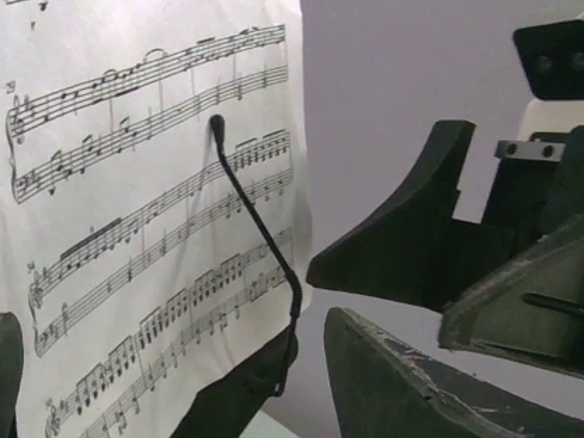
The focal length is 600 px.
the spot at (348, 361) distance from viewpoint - 129 mm
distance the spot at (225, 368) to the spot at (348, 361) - 182 mm
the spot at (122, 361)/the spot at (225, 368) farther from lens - the spot at (225, 368)
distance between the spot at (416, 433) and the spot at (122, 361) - 156 mm
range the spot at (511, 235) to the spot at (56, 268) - 217 mm
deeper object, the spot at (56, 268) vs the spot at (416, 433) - the spot at (56, 268)
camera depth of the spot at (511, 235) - 307 mm
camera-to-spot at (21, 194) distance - 156 mm
